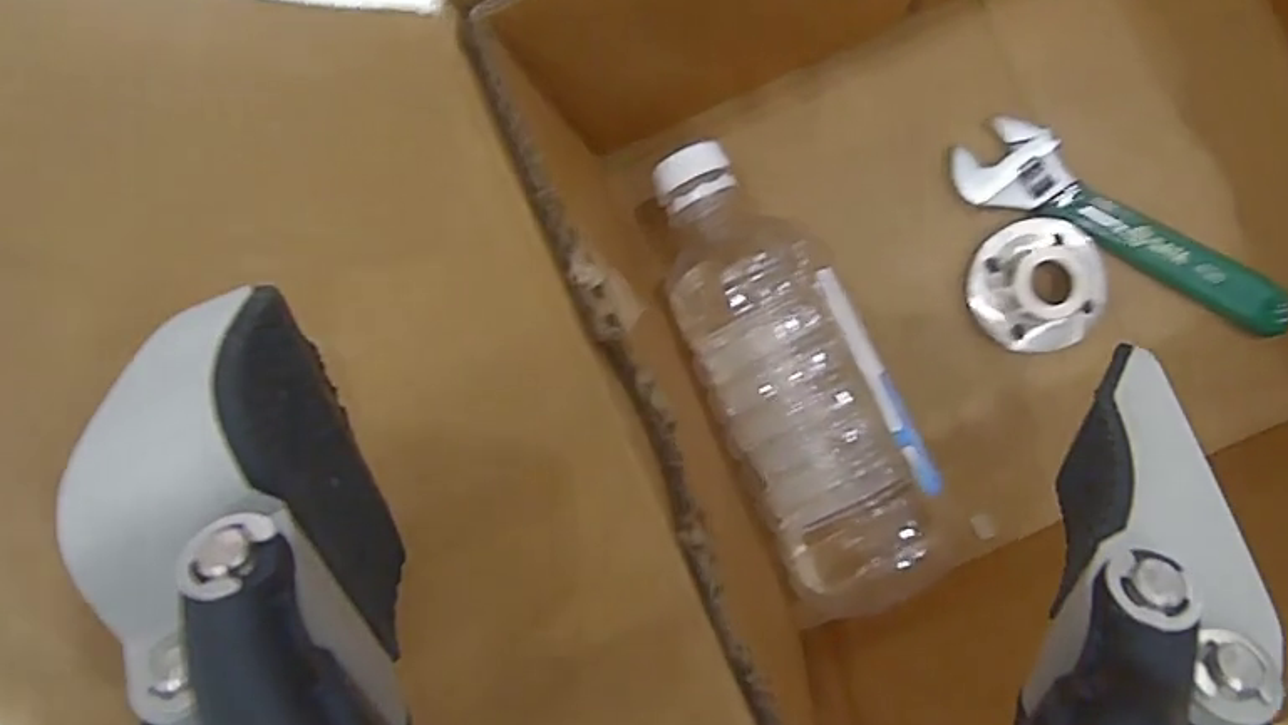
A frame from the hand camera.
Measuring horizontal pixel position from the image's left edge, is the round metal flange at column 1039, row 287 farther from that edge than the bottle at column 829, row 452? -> Yes
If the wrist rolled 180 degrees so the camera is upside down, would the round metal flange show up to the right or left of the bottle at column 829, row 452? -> Left
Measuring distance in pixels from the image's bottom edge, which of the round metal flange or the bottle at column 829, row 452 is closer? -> The bottle
